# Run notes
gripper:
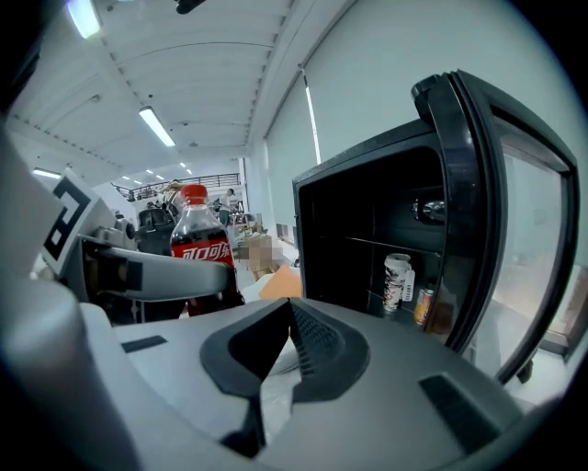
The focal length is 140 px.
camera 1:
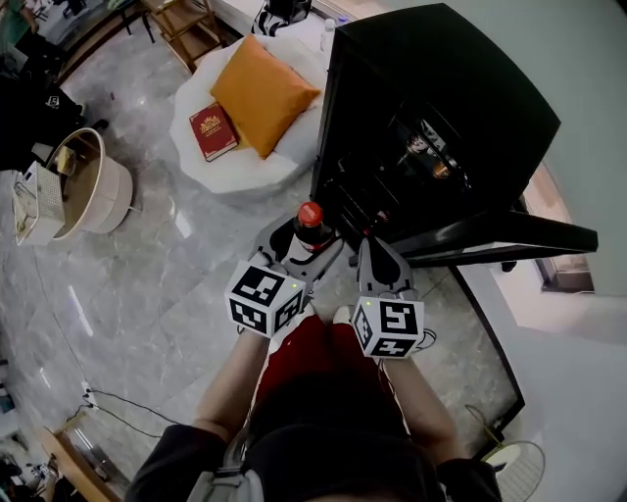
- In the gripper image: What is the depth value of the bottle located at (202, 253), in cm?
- 10 centimeters
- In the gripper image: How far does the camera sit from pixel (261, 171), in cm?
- 264 centimeters
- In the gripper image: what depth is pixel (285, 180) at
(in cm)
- 192 centimeters
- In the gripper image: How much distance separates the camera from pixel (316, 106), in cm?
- 102 centimeters
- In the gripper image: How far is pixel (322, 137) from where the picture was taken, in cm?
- 105 centimeters
